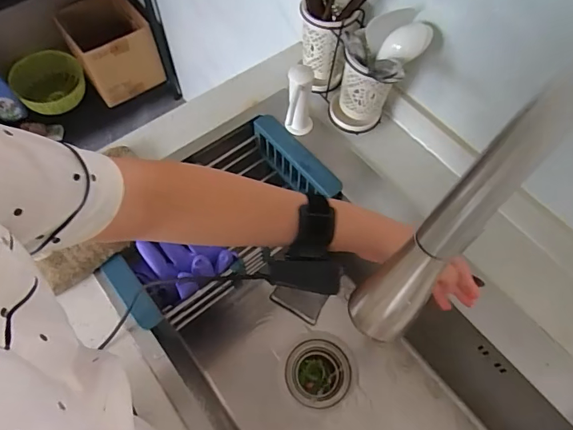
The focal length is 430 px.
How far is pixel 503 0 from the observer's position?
58.9cm

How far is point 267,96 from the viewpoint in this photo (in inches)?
30.03

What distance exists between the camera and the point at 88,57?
1.412m

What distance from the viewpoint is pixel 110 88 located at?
148.0 centimetres

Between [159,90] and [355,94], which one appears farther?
[159,90]

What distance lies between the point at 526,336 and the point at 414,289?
394mm

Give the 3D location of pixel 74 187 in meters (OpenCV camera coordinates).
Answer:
(-0.145, -0.019, 0.295)

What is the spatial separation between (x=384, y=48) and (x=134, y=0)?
120.9 cm

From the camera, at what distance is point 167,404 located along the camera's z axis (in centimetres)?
51.1

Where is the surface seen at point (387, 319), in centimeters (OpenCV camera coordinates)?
(7.1, 7.4, 30.5)

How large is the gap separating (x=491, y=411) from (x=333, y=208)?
490mm

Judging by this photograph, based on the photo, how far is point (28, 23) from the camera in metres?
1.517

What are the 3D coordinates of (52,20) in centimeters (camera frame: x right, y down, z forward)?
(-81.4, -67.6, 150.7)

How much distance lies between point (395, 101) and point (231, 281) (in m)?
0.391

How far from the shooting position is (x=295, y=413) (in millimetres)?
743

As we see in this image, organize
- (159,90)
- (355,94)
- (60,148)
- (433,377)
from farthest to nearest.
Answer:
(159,90), (433,377), (355,94), (60,148)

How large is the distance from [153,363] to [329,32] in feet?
1.716

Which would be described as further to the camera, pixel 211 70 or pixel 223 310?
pixel 211 70

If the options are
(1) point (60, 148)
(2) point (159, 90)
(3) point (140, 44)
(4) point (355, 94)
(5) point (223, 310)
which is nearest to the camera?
(1) point (60, 148)

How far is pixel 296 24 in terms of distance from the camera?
1155mm

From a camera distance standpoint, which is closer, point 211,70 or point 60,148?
point 60,148

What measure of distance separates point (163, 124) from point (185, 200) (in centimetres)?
43.0

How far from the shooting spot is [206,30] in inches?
55.07
